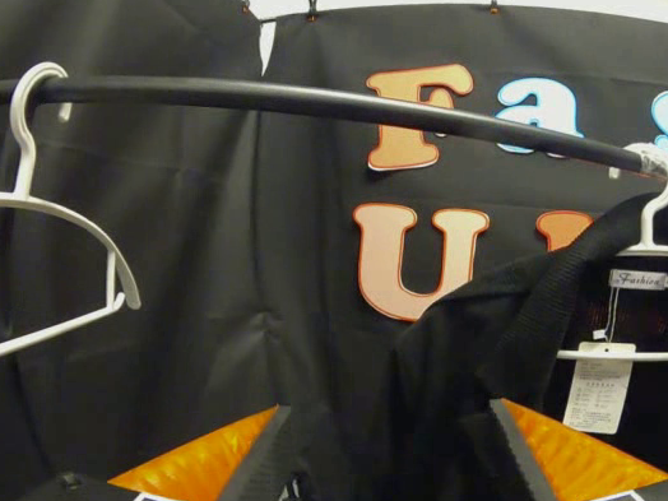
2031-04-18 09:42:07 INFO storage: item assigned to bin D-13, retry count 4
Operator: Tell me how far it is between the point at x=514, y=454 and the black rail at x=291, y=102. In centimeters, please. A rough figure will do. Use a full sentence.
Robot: The black rail at x=291, y=102 lies at a distance from the point at x=514, y=454 of about 23 centimetres.
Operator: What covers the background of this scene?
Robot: A black sheet with colourful cut-out letters on it covers the background.
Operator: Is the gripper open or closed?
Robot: It is open.
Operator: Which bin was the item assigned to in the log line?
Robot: Bin D-13
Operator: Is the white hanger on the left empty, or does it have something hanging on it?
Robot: The white hanger on the left is empty.
